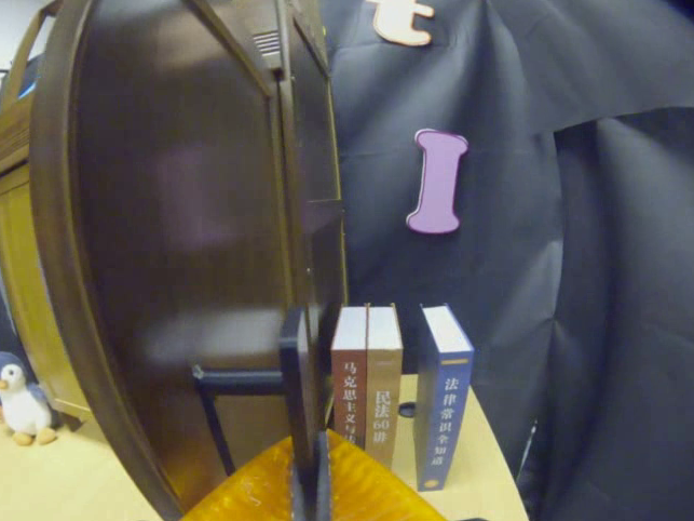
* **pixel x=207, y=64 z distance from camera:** 5.1in
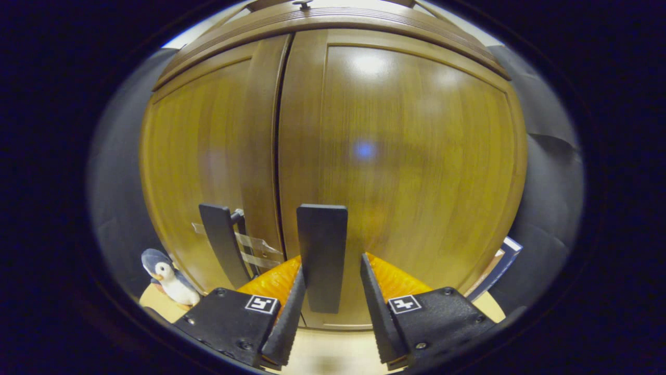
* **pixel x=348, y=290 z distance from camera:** 5.6in
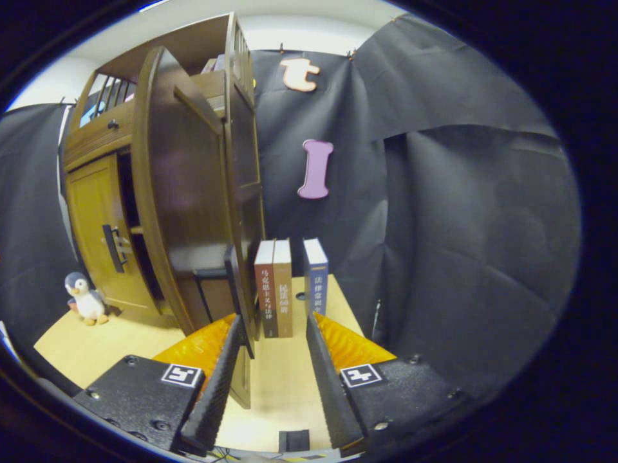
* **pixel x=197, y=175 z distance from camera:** 5.7in
